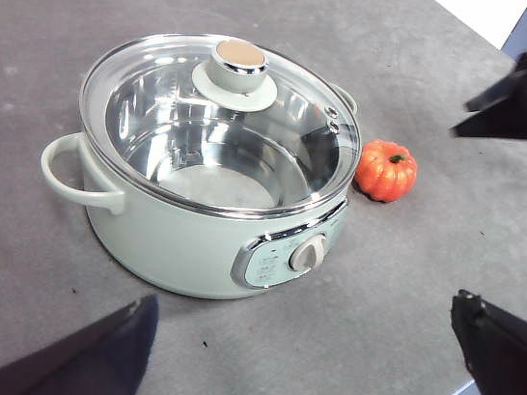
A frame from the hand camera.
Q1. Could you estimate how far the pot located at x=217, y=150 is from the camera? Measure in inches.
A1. It's about 20.1 in away.

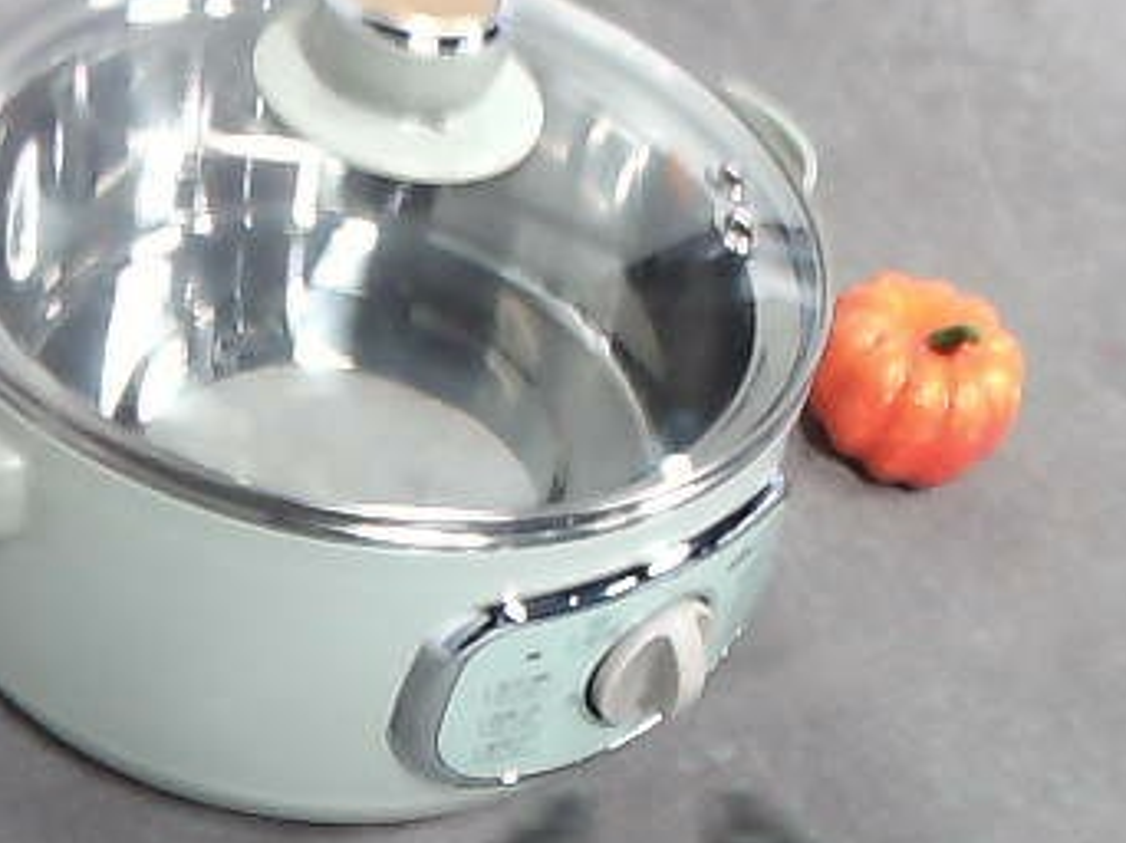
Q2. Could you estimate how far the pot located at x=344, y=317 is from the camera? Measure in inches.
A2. It's about 20.1 in away.

